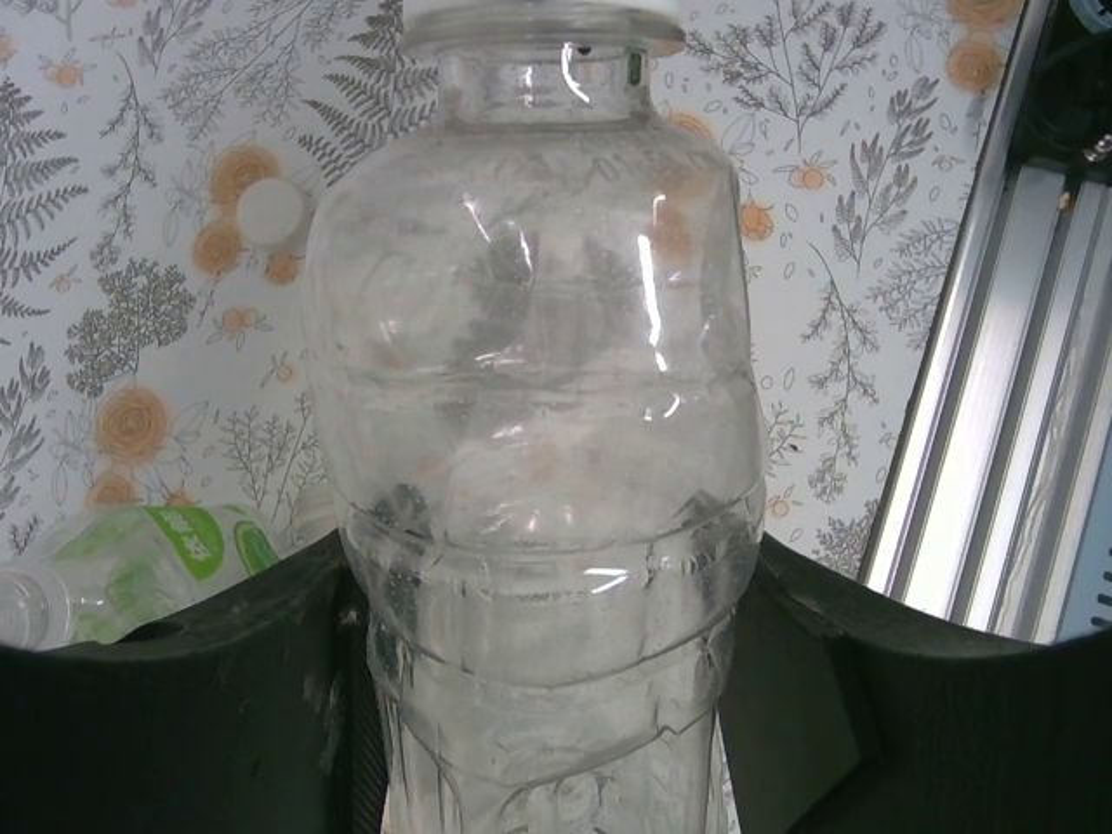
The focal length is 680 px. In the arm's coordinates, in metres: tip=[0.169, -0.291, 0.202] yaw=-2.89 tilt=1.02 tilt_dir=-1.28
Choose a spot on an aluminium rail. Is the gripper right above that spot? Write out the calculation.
Aluminium rail: at (991, 398)
Where the gripper would land: (590, 515)
Error right in the picture ≈ 0.198 m
Error up in the picture ≈ 0.055 m
Picture right, in the arm's axes = (cos(yaw), sin(yaw)) = (cos(-2.89), sin(-2.89)) = (-0.969, -0.249)
Picture up, in the arm's axes = (-sin(yaw), cos(yaw)) = (0.249, -0.969)
Move = error right · picture right + error up · picture up = 0.198 · (-0.969, -0.249) + 0.055 · (0.249, -0.969) = (-0.178, -0.103) m
New position = tip + move = (0.169, -0.291) + (-0.178, -0.103) = (-0.009, -0.394) m
Distance to move = √((-0.178)² + (-0.103)²) = 0.206 m
Lined up (within 0.02 m)? 0.206 ≥ 0.02, so no
